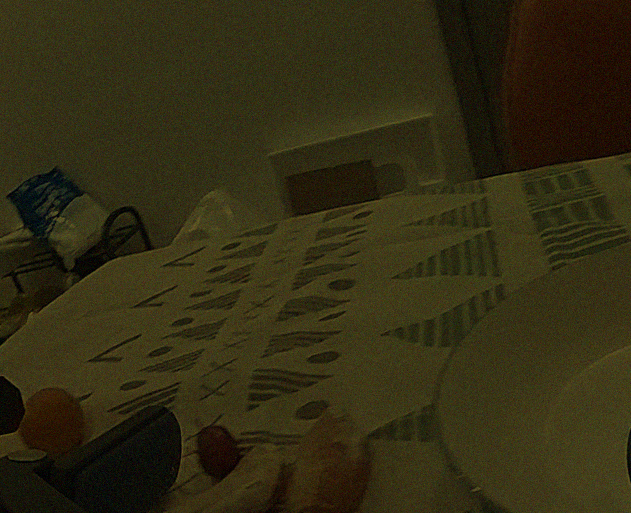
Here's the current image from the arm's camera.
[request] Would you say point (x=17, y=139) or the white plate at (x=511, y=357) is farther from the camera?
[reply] point (x=17, y=139)
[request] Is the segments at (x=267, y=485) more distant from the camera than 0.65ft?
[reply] yes
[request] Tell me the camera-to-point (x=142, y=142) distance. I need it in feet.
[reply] 7
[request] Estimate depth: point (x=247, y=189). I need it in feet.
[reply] 7
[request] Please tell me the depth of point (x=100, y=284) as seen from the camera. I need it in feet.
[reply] 2
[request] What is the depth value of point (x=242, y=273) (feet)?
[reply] 2
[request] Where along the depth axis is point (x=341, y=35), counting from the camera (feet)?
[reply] 6
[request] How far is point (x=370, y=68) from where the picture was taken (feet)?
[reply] 6
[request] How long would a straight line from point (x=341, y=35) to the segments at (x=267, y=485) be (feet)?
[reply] 5
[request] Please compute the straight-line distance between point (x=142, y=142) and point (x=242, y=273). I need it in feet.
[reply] 5
